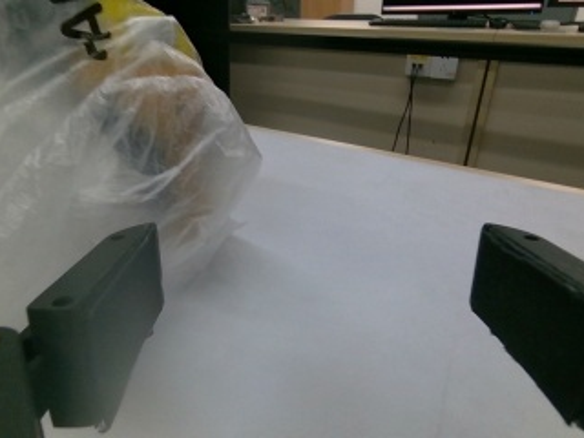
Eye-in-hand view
Give the 3D distance separating point <488, 239> and point <502, 68>. Answer in a sentence.
It's about 1.485 m.
Depth to point <488, 239>, please. Answer in a sentence.
It's roughly 0.090 m from the lens.
Of the two, point <354, 73> and point <495, 369>, which is closest to the camera? Answer in a sentence.
The closer one is point <495, 369>.
What's the distance from my viewpoint to point <526, 387>? Tell me briefly.
Around 0.211 m.
Point <300, 75> or point <502, 68>, farther from camera? Answer in a sentence.
Point <300, 75> sits farther back.
what is distance of point <570, 269> to the camera
Tell me briefly.
Depth: 0.074 m.
